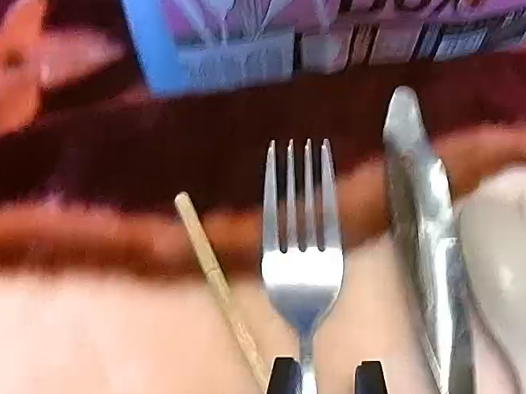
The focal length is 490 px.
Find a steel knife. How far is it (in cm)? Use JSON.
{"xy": [427, 213], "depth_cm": 15.1}
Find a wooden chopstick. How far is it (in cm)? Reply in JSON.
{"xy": [218, 269], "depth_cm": 14.3}
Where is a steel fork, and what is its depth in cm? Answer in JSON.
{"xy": [302, 253], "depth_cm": 14.3}
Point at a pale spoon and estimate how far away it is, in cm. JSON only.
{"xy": [505, 284], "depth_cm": 14.3}
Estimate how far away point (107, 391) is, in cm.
12.4
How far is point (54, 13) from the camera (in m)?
0.191
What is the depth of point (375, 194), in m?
0.159
